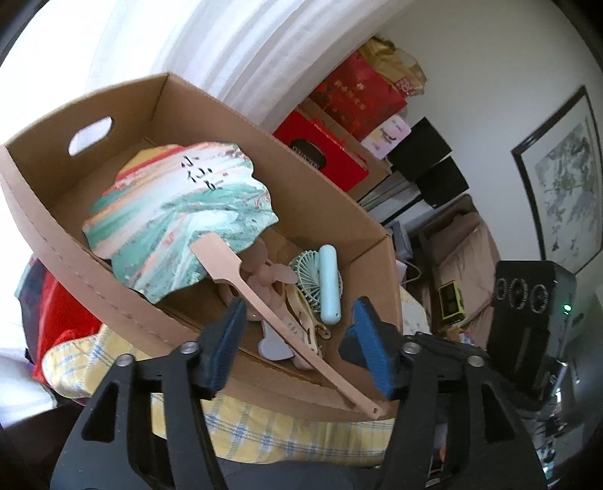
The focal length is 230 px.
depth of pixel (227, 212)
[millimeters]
207 millimeters
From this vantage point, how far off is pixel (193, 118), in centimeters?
24.4 centimeters
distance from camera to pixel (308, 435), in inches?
7.6 inches
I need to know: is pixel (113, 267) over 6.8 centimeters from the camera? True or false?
True
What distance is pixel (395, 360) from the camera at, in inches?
2.5 inches
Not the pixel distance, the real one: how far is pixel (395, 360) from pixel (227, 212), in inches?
7.4 inches
